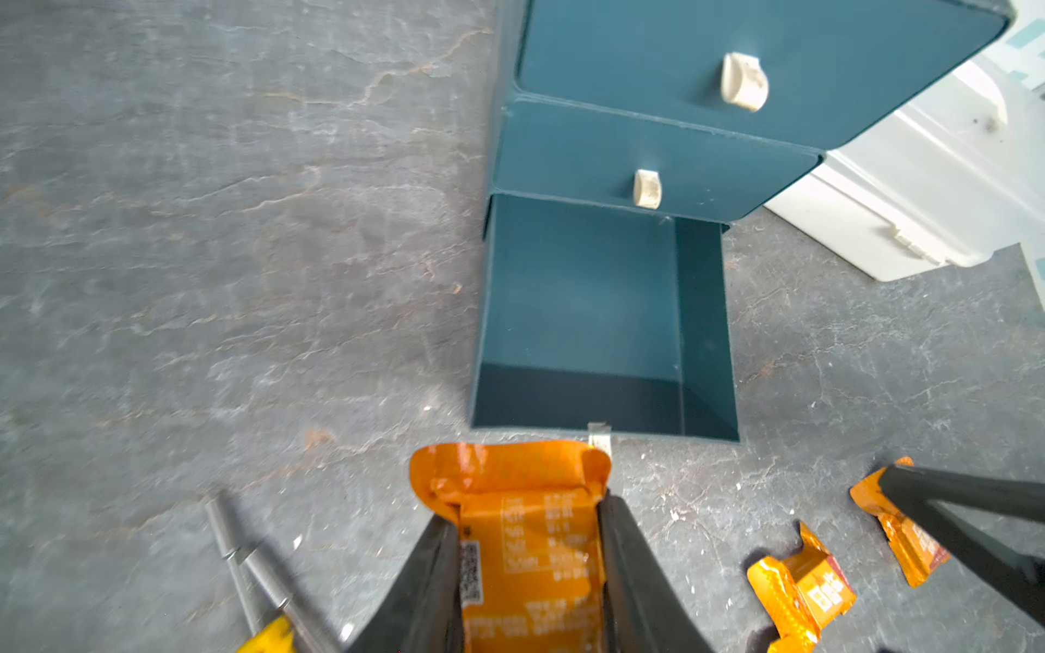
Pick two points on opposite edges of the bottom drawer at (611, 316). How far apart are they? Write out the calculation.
Real span ≈ 19.1 cm
Opposite edges: (483, 310), (727, 323)
Span in pixels = √((727 - 483)² + (323 - 310)²) = 244 px
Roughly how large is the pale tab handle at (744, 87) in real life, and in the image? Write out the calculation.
Real span ≈ 2.1 cm
Opposite edges: (742, 106), (748, 55)
Span in pixels = √((748 - 742)² + (106 - 55)²) = 51 px
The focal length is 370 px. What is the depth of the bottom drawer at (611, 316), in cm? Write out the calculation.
Distance = focal length × real span / span in pixels = 370 × 19.1 / 244 = 29.0 cm
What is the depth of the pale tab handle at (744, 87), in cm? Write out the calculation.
Distance = focal length × real span / span in pixels = 370 × 2.1 / 51 = 15.2 cm
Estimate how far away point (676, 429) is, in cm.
30.5
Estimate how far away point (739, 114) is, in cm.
17.6
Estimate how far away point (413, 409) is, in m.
0.268
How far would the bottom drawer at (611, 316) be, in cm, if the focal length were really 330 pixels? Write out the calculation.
Distance = focal length × real span / span in pixels = 330 × 19.1 / 244 = 25.8 cm
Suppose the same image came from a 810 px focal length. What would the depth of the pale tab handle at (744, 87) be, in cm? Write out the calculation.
Distance = focal length × real span / span in pixels = 810 × 2.1 / 51 = 33.4 cm
